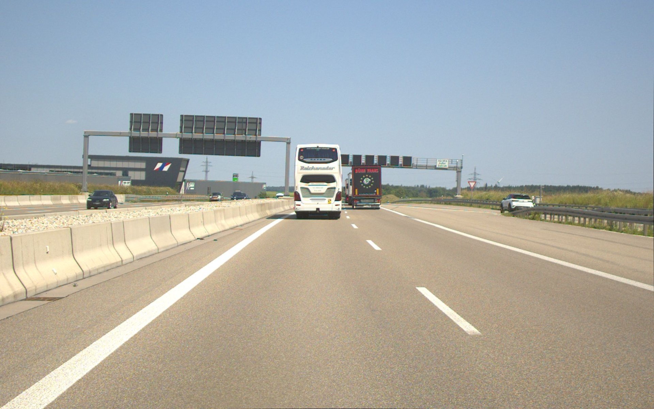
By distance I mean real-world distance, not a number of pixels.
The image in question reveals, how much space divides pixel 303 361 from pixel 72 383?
2171 mm

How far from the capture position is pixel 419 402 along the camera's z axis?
27.7 ft

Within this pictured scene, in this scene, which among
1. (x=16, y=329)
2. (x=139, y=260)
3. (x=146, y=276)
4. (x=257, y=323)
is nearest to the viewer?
(x=16, y=329)

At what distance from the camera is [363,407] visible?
27.0 ft

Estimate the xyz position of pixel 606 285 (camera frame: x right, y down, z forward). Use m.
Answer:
(4.57, 1.37, 18.92)

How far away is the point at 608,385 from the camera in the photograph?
911 centimetres

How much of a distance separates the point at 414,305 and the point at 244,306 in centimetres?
228

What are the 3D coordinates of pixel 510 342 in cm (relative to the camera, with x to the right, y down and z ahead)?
(187, 141, 1174)

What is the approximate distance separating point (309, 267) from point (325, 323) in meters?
9.35

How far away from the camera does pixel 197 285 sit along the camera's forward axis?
1833 centimetres

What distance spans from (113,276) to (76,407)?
1190 cm

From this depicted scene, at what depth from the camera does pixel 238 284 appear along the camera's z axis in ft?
60.8

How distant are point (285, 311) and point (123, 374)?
516 cm

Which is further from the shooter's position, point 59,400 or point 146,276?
point 146,276

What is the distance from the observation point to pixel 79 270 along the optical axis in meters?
18.8

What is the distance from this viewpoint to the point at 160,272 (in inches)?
820

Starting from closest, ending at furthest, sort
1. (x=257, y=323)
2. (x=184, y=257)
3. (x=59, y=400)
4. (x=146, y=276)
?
(x=59, y=400), (x=257, y=323), (x=146, y=276), (x=184, y=257)

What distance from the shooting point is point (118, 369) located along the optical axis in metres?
9.82

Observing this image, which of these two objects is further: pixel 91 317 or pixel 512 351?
pixel 91 317

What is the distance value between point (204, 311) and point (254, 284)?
161 inches

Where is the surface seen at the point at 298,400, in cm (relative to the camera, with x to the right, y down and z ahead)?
(-19, 143, 843)

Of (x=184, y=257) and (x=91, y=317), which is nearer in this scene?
(x=91, y=317)

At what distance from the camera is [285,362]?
406 inches
